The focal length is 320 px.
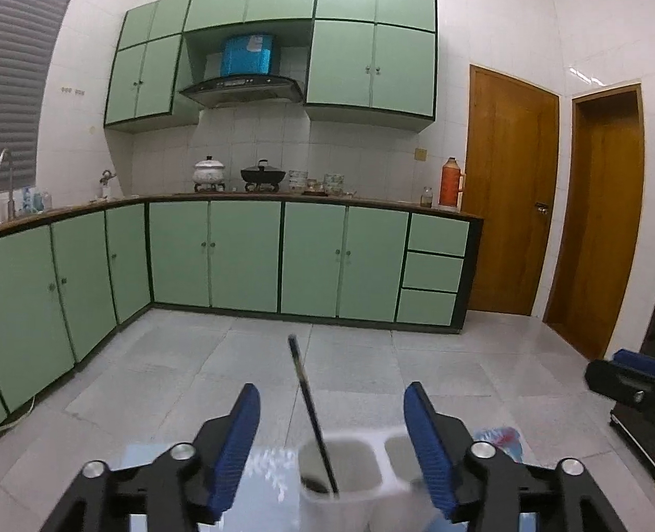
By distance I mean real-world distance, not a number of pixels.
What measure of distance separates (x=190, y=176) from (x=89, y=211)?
1123 millimetres

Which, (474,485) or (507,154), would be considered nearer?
(474,485)

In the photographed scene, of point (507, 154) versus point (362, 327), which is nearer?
point (362, 327)

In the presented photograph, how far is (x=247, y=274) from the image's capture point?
194.0 cm

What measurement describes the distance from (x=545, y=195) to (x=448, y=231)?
1.256 m

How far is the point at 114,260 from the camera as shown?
1.558m

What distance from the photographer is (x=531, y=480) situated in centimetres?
6.1

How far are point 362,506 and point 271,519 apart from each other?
14.1 centimetres

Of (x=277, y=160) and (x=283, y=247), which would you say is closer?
(x=283, y=247)

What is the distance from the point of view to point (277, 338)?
1.762 meters

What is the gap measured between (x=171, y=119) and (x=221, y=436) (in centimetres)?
247.7

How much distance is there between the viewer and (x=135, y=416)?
99.4 centimetres

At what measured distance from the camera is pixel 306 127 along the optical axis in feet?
7.251

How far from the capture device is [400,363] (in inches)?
62.29

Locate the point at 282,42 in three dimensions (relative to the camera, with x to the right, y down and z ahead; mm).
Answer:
(-335, -1690, 1954)

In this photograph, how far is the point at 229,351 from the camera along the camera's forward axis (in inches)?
61.73

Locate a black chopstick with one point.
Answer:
(314, 421)

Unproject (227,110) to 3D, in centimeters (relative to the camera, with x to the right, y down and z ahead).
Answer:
(-76.6, -122.8, 219.7)
